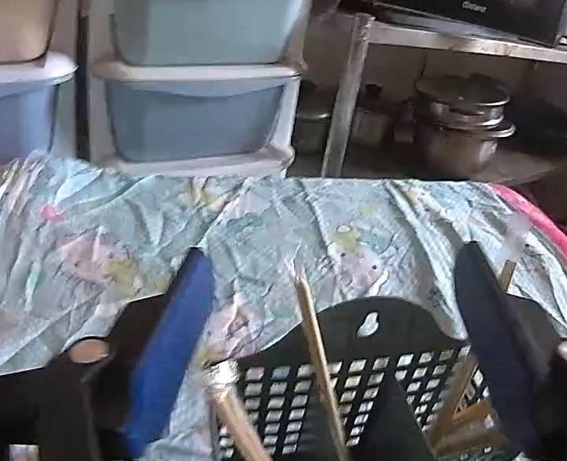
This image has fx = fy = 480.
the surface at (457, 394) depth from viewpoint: 27.2 centimeters
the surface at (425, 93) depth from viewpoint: 101.5 centimeters
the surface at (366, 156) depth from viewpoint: 110.2 centimeters
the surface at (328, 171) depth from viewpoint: 82.2 centimeters
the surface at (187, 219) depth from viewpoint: 55.8 centimeters
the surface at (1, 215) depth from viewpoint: 47.8 centimeters
